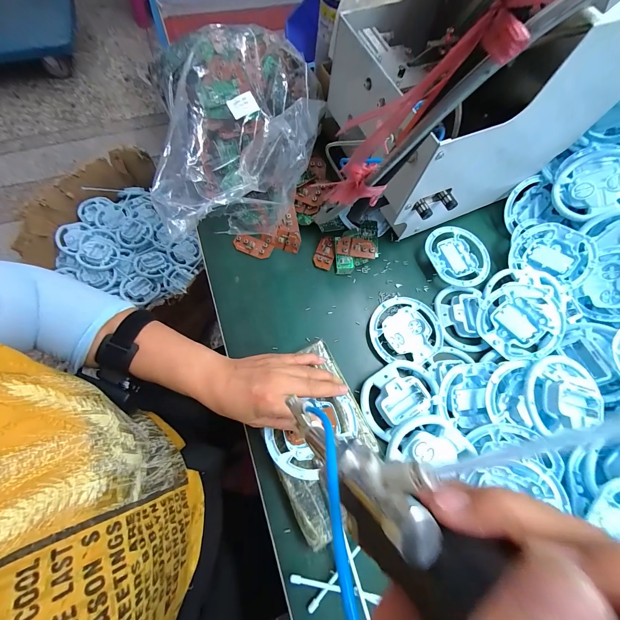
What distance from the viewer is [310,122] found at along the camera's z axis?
1.371 feet

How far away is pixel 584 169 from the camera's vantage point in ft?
1.425

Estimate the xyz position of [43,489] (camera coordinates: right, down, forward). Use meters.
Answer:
(-0.159, 0.107, 0.171)

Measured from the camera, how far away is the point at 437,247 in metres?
0.462

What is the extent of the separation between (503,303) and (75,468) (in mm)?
495

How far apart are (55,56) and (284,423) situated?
2098mm

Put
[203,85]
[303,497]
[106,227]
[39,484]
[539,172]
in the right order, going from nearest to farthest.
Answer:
[39,484] < [303,497] < [203,85] < [539,172] < [106,227]

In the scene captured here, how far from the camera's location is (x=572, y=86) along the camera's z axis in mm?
288

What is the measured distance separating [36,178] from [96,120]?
395mm

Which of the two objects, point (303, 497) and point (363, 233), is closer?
point (303, 497)

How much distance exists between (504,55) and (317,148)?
47.8cm

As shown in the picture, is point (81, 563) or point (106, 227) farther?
point (106, 227)

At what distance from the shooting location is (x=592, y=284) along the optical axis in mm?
423

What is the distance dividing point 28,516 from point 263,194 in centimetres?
42.0

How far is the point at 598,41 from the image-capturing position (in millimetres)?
241

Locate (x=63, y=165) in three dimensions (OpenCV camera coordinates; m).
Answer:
(-1.176, -0.691, 1.362)

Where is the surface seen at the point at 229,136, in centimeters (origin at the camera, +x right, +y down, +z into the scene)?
(-11.9, -25.8, 42.4)

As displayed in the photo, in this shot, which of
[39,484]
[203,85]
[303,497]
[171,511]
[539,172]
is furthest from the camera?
[539,172]

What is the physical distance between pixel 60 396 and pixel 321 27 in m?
0.594

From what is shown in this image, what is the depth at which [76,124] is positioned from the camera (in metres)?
1.403

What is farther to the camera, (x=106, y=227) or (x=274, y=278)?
(x=106, y=227)

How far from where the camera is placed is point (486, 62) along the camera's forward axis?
135mm

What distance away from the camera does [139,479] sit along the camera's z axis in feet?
0.815
